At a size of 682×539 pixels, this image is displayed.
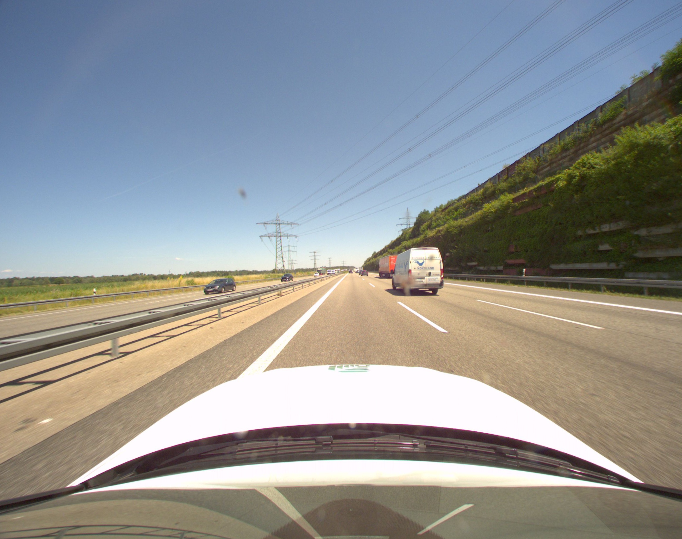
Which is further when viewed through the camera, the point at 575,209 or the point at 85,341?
the point at 575,209

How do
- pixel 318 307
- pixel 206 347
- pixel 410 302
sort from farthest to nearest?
pixel 410 302, pixel 318 307, pixel 206 347

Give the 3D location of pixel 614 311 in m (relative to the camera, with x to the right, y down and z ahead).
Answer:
(8.66, 1.38, 8.23)

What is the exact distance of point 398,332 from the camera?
249 inches

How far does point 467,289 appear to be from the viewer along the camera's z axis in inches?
717

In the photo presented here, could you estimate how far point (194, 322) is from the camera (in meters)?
8.33

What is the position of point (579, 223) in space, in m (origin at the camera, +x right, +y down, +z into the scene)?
(17.06, -3.24, 18.63)

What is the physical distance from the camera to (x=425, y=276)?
13278 mm

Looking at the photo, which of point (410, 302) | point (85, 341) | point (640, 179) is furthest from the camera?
point (640, 179)

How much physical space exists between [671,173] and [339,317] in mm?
19085

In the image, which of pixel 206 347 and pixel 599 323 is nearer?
pixel 206 347

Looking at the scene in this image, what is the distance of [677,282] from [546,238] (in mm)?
12063

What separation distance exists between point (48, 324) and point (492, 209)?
119ft

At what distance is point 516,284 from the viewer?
808 inches

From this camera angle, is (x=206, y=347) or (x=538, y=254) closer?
(x=206, y=347)

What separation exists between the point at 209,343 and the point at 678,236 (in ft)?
71.1

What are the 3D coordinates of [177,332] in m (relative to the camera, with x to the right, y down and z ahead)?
(-4.58, 1.73, 6.92)

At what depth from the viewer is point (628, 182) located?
1548cm

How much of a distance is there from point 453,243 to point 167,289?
40.8 meters

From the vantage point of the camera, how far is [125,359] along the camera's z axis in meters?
4.81

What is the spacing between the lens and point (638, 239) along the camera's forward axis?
14.8m

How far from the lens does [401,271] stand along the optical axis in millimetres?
16470

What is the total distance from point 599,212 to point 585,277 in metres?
4.37
